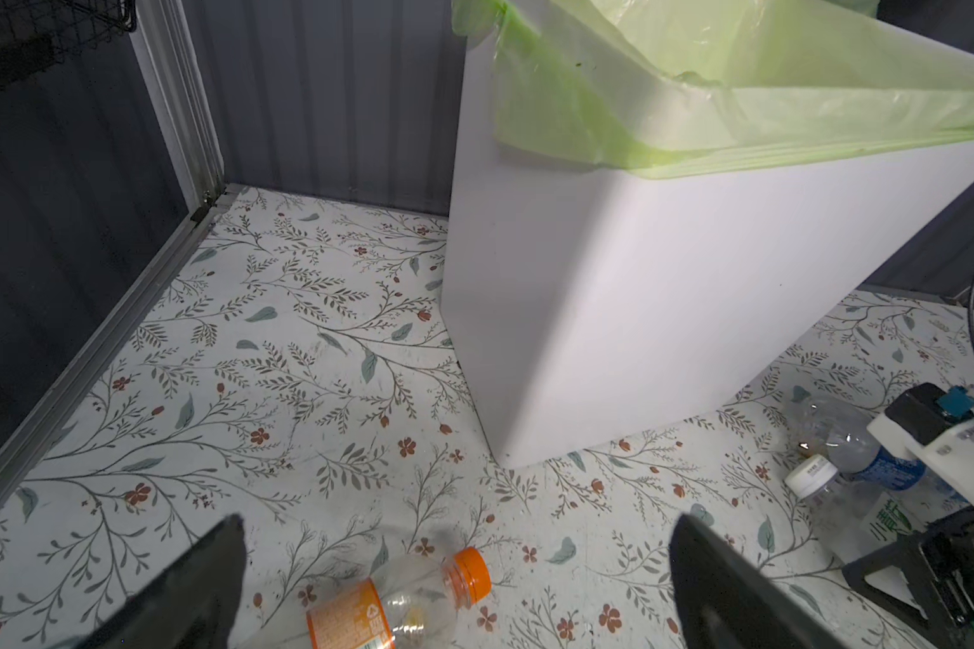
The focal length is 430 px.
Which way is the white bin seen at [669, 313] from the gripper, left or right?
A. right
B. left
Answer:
A
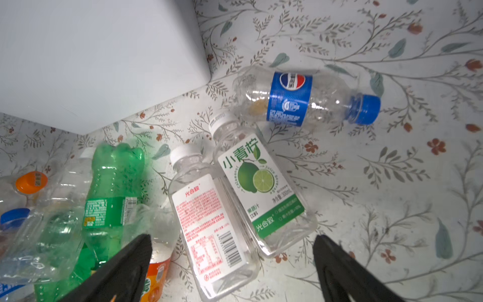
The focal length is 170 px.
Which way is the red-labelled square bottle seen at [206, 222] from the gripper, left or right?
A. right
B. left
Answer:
B
